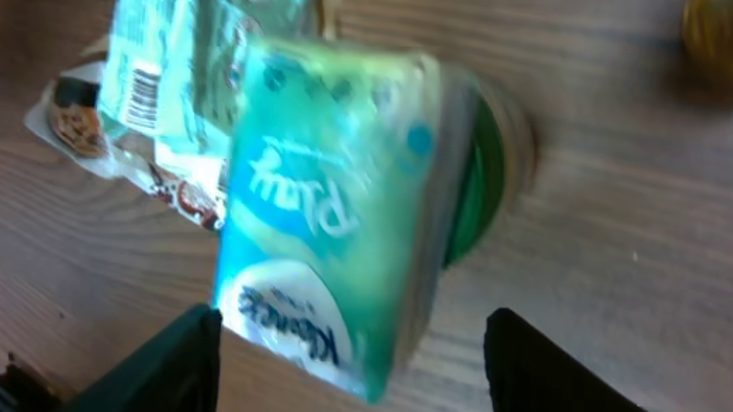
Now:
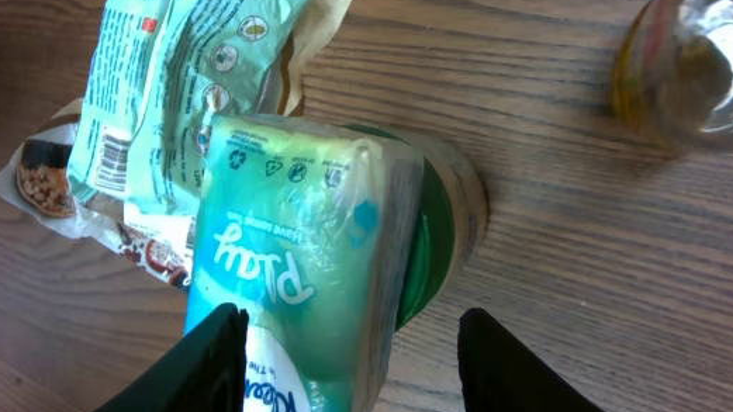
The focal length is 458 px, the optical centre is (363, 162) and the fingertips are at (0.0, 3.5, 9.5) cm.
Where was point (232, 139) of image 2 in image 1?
[270, 57]
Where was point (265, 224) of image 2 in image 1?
[305, 148]
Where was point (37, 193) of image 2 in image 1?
[70, 131]
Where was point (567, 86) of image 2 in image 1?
[633, 20]
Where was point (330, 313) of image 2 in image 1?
[376, 245]
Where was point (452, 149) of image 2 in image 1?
[499, 90]
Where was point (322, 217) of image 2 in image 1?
[370, 140]
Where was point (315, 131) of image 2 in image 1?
[362, 47]
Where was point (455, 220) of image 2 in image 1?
[505, 161]
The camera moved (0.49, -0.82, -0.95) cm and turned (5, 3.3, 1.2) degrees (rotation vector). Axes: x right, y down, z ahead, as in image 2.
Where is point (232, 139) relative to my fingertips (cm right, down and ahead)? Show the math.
In image 1: (270, 57)
Lens distortion: small
Corrected for the turn = (270, 57) rotated by (-5, -3.3, -1.2) degrees = (242, 99)
Disparity in y = 99 - 139 = -40 px
Pixels from centre = 99 - 162 = -63 px
Depth = (focal length * move down - pixels from centre * move ahead) / disparity = (458 * (-0.82) - (-63) * (-0.95)) / (-40) = (-375.56 - 59.85) / (-40) = -435.41 / (-40) = 10.9 cm
Right of the camera = (x - centre x) * depth / focal length = (232 - 363) * 10.9 / 458 = -3.1 cm
Down from the camera = (y - centre y) * depth / focal length = (139 - 162) * 10.9 / 458 = -0.5 cm
Offset = (right, down, depth) - fingertips = (-3.1, -0.5, 10.9) - (0.0, 3.5, 9.5) = (-3.1, -4.0, 1.4) cm
Between the fingers? no
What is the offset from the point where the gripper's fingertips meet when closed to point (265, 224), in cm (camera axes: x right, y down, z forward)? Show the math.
In image 1: (305, 148)
Lens distortion: small
Corrected for the turn = (305, 148) rotated by (-5, -3.3, -1.2) degrees = (278, 190)
Disparity in y = 190 - 224 = -34 px
Pixels from centre = 190 - 162 = 28 px
Depth = (focal length * move down - pixels from centre * move ahead) / disparity = (458 * (-0.82) - 28 * (-0.95)) / (-34) = (-375.56 - (-26.6)) / (-34) = -348.96 / (-34) = 10.3 cm
Right of the camera = (x - centre x) * depth / focal length = (265 - 363) * 10.3 / 458 = -2.2 cm
Down from the camera = (y - centre y) * depth / focal length = (224 - 162) * 10.3 / 458 = 1.4 cm
Offset = (right, down, depth) - fingertips = (-2.2, 1.4, 10.3) - (0.0, 3.5, 9.5) = (-2.2, -2.1, 0.8) cm
Between the fingers? no
